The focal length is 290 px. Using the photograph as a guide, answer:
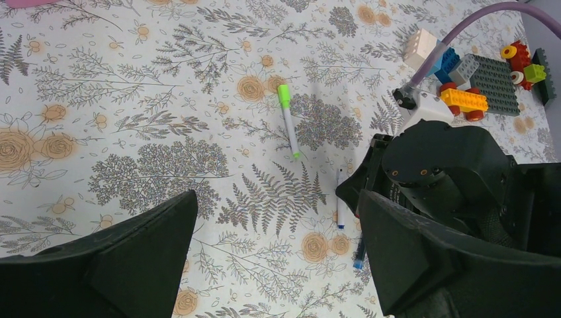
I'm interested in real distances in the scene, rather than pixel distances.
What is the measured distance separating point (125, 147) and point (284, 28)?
0.295 meters

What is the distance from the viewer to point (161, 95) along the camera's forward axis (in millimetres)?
359

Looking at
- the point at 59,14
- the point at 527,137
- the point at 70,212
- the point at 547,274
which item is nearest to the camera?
the point at 547,274

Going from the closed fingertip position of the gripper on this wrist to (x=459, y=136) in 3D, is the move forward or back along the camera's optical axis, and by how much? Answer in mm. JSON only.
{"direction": "forward", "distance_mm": 38}

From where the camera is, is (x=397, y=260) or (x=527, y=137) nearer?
(x=397, y=260)

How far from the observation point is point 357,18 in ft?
1.688

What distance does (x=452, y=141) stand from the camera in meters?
0.189

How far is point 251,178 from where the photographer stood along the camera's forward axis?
14.85 inches

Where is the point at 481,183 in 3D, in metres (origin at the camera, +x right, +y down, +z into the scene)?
(0.127, 0.014, 0.179)

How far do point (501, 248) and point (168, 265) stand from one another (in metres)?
0.111

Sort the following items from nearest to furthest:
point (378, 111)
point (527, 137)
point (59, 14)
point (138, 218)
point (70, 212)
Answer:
point (138, 218), point (70, 212), point (59, 14), point (378, 111), point (527, 137)

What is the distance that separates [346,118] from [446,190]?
27.4 centimetres

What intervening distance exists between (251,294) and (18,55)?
37.9 cm

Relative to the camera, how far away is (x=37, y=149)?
30.0cm

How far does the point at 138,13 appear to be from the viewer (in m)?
0.371

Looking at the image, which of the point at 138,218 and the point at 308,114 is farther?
the point at 308,114

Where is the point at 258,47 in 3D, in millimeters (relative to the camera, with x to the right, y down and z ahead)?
(-34, -172, 426)

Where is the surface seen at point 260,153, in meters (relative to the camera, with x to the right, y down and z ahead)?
(-0.029, -0.012, 0.390)

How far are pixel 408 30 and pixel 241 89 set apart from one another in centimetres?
38.1

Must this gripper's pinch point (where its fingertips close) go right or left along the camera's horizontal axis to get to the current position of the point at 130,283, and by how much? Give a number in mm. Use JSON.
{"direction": "left", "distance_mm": 43}

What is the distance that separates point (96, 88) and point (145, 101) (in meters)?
0.055

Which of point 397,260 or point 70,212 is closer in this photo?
point 397,260

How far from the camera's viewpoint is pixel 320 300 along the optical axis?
1.231 ft

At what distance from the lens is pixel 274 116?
0.410 meters

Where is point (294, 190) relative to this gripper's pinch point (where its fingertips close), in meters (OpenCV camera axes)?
(0.019, 0.021, 0.246)

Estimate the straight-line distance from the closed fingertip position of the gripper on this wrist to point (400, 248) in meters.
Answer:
0.069

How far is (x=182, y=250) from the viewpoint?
0.418 feet
